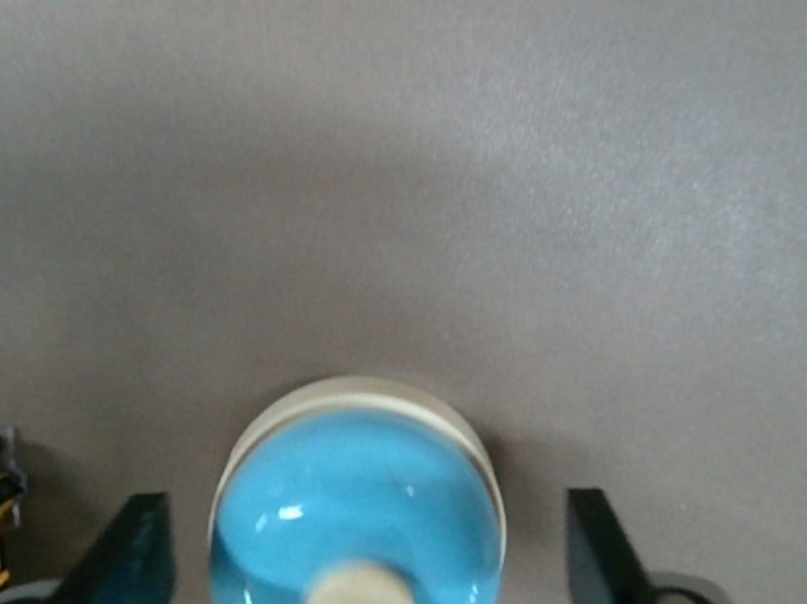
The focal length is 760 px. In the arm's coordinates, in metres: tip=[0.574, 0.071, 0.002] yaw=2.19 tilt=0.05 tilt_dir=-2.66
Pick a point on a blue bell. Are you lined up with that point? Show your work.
Blue bell: at (357, 557)
Where the gripper would land: (367, 512)
Error right in the image ≈ 0.000 m
Error up in the image ≈ 0.004 m
Image right, in the arm's axes = (cos(yaw), sin(yaw)) = (cos(2.19), sin(2.19)) = (-0.580, 0.814)
Image up, in the arm's axes = (-sin(yaw), cos(yaw)) = (-0.814, -0.580)
Move = error right × image right + error up × image up = 0.000 × (-0.580, 0.814) + 0.004 × (-0.814, -0.580) = (-0.003, -0.002) m
Goal = tip + move = (0.574, 0.071) + (-0.003, -0.002) = (0.571, 0.069) m
Distance to move = √((-0.003)² + (-0.002)²) = 0.004 m
Lined up (within 0.02 m)? 0.004 < 0.02, so yes
